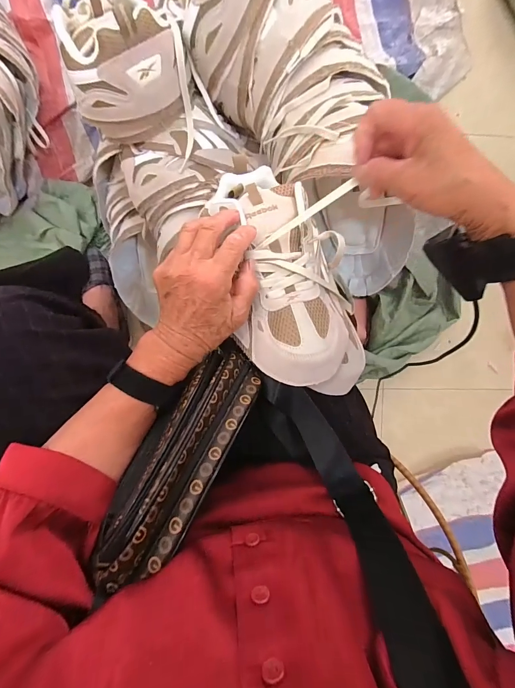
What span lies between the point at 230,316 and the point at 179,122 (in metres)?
0.28

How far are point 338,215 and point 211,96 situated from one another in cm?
22.7

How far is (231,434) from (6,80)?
0.73 m

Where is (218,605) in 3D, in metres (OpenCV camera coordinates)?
(-0.024, 0.166, 0.204)

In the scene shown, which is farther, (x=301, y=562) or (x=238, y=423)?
(x=238, y=423)

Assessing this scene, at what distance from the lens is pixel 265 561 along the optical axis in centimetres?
23.0

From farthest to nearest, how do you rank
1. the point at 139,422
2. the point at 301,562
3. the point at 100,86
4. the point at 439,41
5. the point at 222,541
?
1. the point at 439,41
2. the point at 100,86
3. the point at 139,422
4. the point at 222,541
5. the point at 301,562

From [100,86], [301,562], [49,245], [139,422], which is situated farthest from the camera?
[49,245]

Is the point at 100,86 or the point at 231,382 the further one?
the point at 100,86

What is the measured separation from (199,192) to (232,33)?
0.17 metres

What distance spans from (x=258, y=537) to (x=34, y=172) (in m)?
0.86

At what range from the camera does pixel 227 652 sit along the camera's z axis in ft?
0.59

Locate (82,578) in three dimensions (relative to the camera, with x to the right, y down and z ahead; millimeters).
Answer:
(-141, 188, 258)

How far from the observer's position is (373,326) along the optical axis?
27.28 inches

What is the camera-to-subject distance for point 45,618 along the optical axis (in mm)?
209

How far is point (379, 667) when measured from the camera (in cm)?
17.0

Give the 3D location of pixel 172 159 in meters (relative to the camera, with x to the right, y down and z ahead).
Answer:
(-0.108, -0.235, 0.411)

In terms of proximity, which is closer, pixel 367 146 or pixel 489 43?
pixel 367 146

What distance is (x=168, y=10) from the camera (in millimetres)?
362

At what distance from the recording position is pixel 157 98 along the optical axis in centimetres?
36.9

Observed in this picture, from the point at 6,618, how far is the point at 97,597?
0.05 metres

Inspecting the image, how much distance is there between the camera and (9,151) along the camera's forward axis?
61.0 centimetres

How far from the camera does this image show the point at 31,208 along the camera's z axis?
0.69 m
